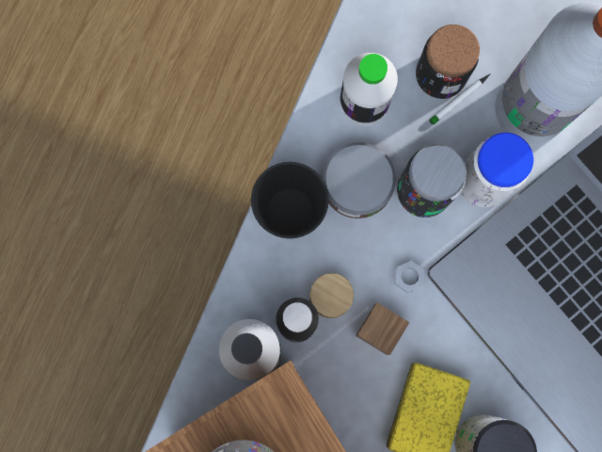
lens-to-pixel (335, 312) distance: 1117 millimetres
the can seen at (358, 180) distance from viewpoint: 1138 millimetres
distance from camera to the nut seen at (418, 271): 1142 millimetres
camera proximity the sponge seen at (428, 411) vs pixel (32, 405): The sponge seen at (428, 411)
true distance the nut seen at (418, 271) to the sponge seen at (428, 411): 158 millimetres
